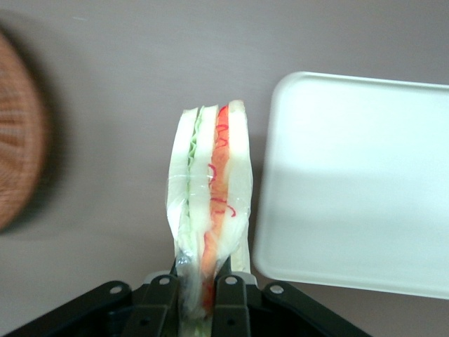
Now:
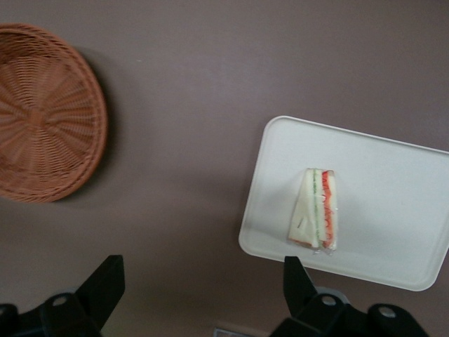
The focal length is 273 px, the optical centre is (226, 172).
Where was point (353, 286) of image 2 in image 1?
[424, 306]
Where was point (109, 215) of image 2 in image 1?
[71, 245]
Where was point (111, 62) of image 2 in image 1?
[37, 26]
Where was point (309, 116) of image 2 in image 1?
[338, 69]
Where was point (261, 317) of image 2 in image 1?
out of view
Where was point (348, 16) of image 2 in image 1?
out of view
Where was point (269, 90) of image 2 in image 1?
[275, 38]
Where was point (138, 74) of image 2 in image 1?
[80, 38]
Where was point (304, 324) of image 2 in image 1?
on the gripper
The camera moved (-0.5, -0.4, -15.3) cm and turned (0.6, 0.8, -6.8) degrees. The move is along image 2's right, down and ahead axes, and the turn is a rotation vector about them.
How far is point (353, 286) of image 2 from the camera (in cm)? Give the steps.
In image 1: (424, 306)
Lens distortion: small
Without the rotation = (424, 306) rotated by (-0.6, -0.8, 6.8) degrees = (402, 331)
Shift in x = 402 - 353 = 49 px
Pixels from centre = 402 - 226 = 176 px
Depth = (focal length · move right - pixels from centre · move ahead) / shift = (273 · (-0.5) - 176 · (-15.3)) / 49 = (-136.5 - (-2692.8)) / 49 = 2556.3 / 49 = 52.2 cm
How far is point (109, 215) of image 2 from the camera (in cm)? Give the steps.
In image 1: (71, 245)
Lens distortion: small
Without the rotation = (71, 245) rotated by (-0.6, -0.8, 6.8) degrees = (58, 229)
Shift in x = 58 - 109 = -51 px
Pixels from centre = 58 - 226 = -168 px
Depth = (focal length · move right - pixels from centre · move ahead) / shift = (273 · (-0.5) - (-168) · (-15.3)) / (-51) = (-136.5 - 2570.4) / (-51) = -2706.9 / (-51) = 53.1 cm
